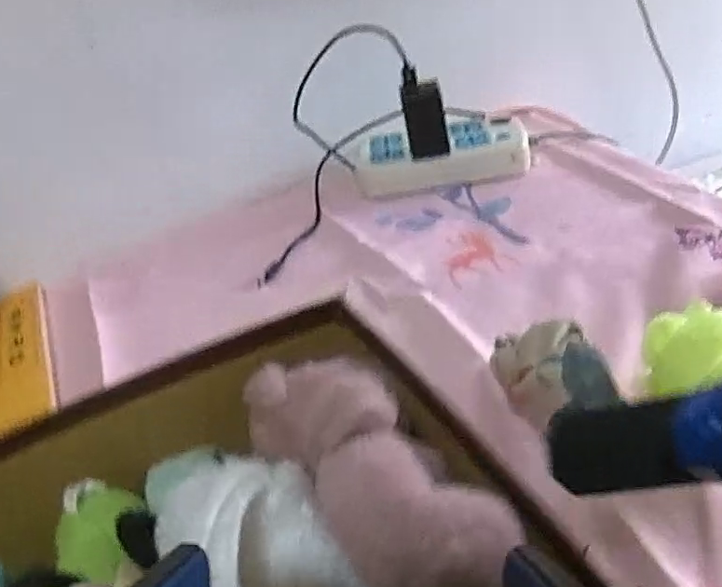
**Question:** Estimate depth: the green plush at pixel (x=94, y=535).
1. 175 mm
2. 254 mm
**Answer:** 2.

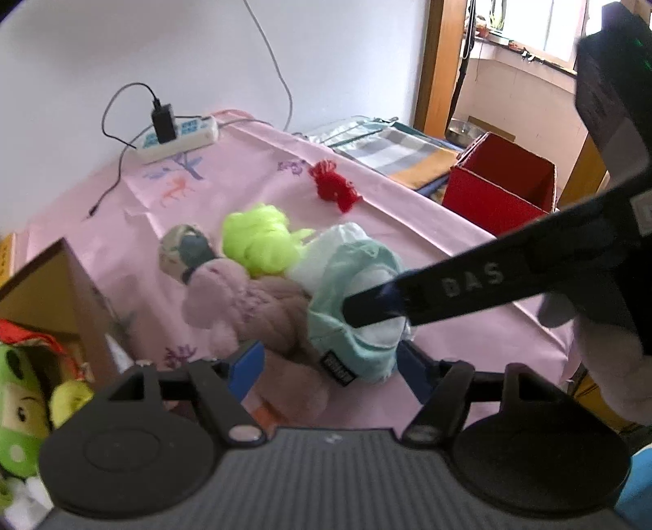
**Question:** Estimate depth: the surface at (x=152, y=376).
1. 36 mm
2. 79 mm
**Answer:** 2.

